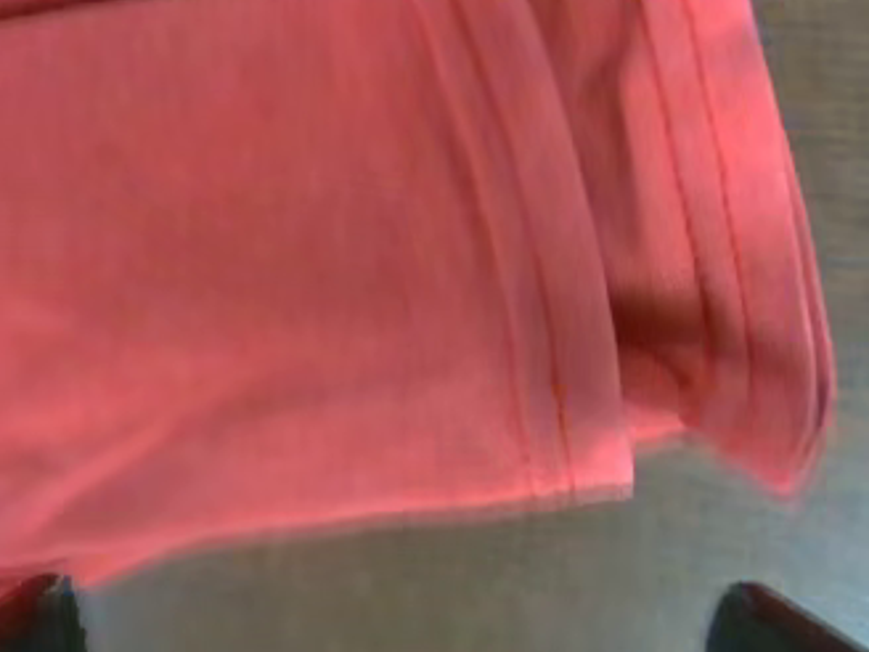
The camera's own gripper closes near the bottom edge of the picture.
<question>tool tip to the red fabric at column 176, row 200, distance please
(in centimetres) Format: JSON</question>
<answer>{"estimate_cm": 8}</answer>
